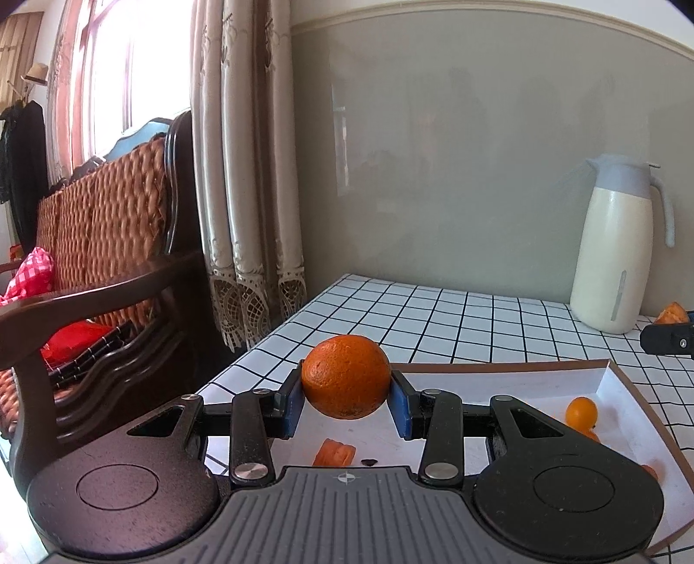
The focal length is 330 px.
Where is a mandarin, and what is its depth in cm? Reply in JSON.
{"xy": [345, 375], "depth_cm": 12.7}
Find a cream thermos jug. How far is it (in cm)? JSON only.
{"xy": [613, 267], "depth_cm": 35.1}
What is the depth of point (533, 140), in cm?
43.3
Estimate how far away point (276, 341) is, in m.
0.415
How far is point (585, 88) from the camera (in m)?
0.349
